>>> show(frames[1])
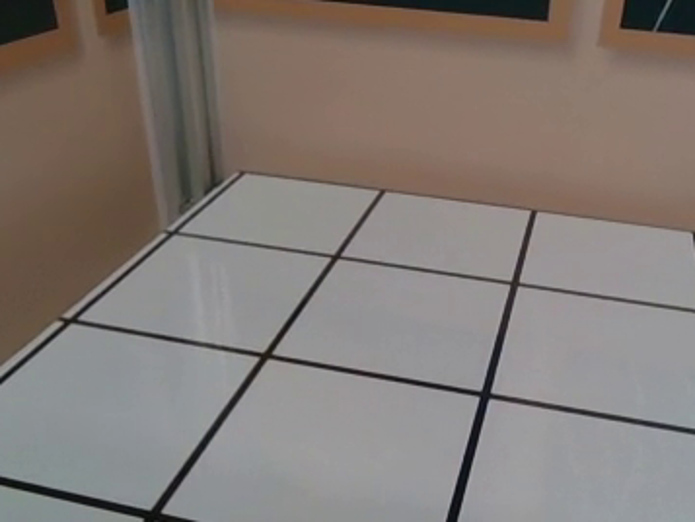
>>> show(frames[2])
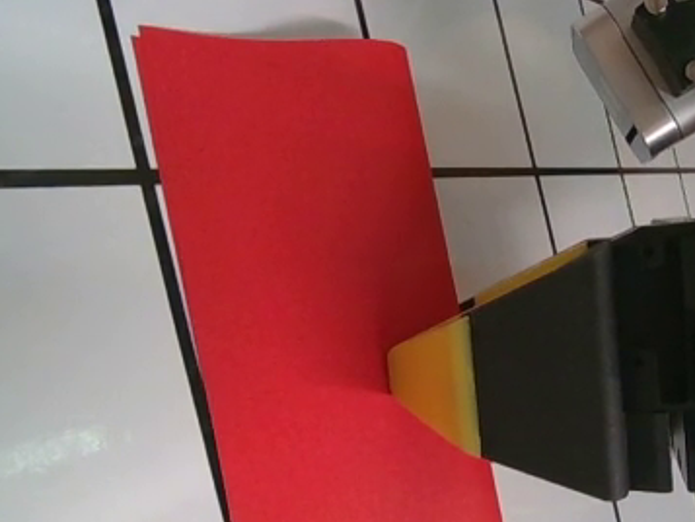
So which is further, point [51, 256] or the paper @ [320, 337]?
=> the paper @ [320, 337]
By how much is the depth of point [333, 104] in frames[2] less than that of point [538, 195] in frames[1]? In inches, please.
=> 10.1in
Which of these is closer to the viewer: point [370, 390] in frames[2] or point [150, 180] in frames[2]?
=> point [150, 180] in frames[2]
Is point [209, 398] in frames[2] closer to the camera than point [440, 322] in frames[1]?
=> yes
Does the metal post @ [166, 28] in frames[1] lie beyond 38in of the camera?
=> no
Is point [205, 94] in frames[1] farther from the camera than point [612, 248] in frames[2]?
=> yes
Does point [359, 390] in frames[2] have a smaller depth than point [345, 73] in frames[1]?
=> yes
